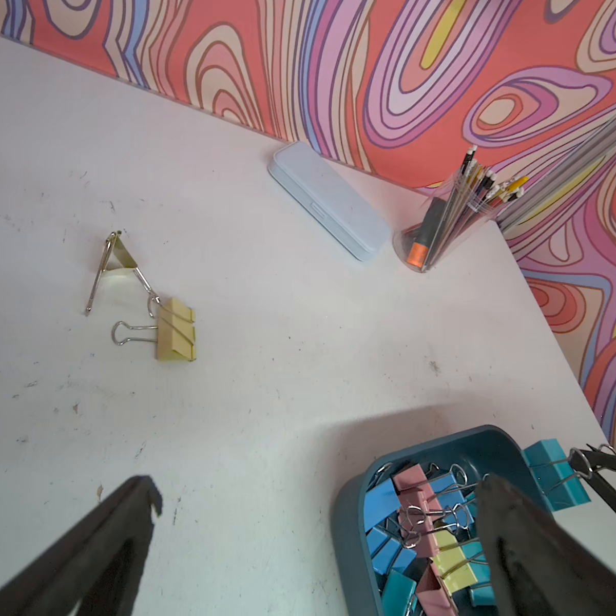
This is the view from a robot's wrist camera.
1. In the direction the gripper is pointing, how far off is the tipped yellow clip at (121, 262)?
Approx. 24.4 centimetres.
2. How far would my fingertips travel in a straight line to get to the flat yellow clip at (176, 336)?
Approx. 25.6 centimetres.
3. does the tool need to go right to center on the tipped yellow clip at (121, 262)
No.
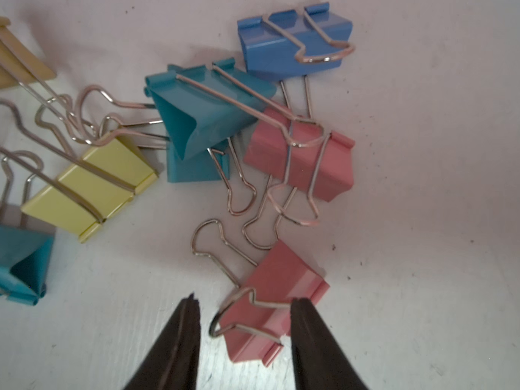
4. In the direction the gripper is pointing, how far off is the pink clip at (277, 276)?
Approx. 3.0 centimetres.
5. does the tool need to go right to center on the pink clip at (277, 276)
Yes.
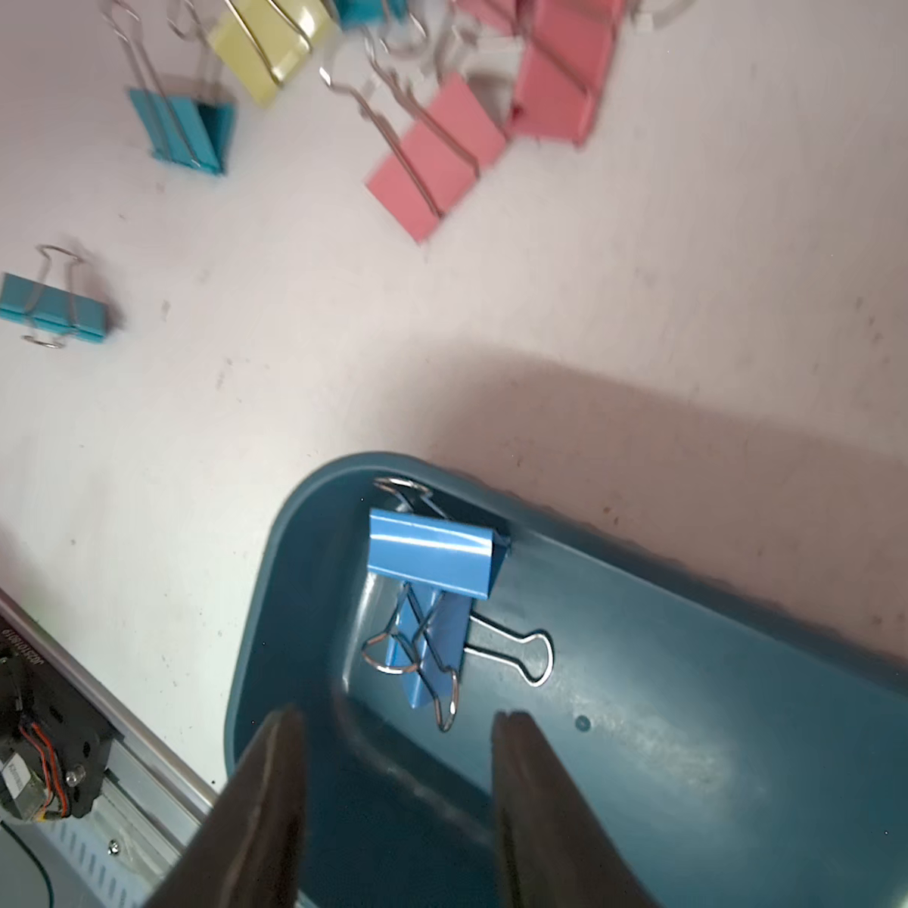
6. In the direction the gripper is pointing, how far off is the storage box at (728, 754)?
Approx. 5.6 centimetres.
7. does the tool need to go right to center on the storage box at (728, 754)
Yes.
